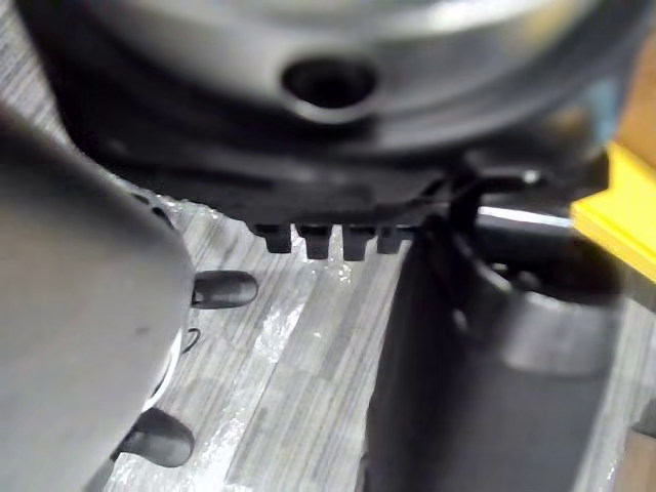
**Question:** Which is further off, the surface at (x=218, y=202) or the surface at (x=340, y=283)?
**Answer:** the surface at (x=340, y=283)

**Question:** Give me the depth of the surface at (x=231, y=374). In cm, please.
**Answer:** 61.2 centimeters

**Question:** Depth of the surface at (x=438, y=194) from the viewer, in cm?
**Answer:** 5.6 centimeters

